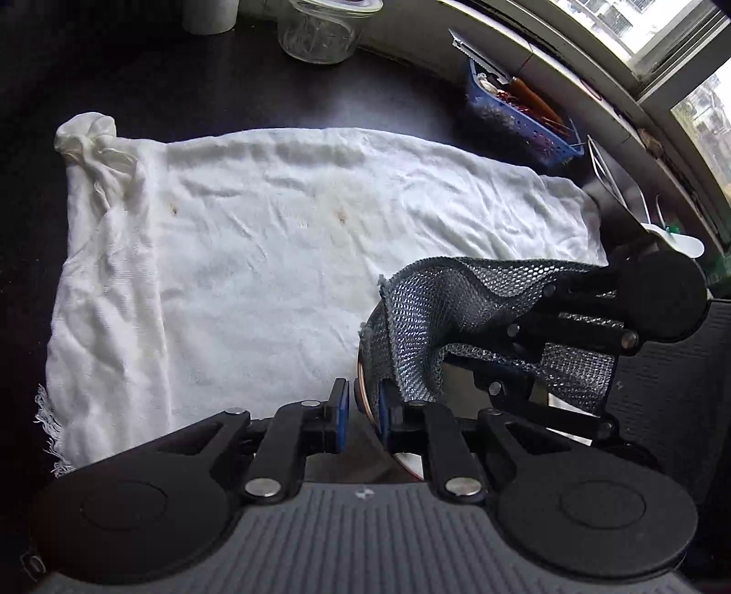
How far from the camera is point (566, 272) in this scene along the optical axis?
15.7 centimetres

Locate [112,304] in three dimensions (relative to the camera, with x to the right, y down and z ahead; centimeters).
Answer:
(-14.6, 0.0, 16.0)

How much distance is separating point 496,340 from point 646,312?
0.274 ft

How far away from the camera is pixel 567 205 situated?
1.086 ft

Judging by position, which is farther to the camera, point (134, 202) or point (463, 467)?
point (134, 202)

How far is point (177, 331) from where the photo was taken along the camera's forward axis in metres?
0.177

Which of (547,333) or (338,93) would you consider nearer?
(547,333)

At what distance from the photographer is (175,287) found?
0.604 ft

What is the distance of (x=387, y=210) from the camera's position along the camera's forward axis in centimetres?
25.5

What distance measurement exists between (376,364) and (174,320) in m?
0.122

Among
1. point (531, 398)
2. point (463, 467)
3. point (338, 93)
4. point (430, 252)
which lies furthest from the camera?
point (338, 93)

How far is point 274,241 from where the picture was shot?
21.7cm

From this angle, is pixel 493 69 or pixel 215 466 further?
pixel 493 69

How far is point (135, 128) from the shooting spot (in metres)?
0.209

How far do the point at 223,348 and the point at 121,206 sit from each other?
121 mm

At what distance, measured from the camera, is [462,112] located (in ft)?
1.078

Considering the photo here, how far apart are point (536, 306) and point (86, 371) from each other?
25.6 centimetres

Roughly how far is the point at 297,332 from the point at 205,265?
71 millimetres

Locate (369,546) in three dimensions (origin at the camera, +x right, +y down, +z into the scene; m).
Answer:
(0.001, 0.039, 0.046)

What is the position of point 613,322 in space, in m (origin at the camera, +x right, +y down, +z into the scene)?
(0.116, 0.008, 0.128)

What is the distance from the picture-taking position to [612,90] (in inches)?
12.88

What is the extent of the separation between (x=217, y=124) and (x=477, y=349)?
0.257 metres

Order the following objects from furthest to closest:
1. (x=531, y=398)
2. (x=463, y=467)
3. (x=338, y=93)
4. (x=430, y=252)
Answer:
(x=338, y=93) → (x=430, y=252) → (x=531, y=398) → (x=463, y=467)
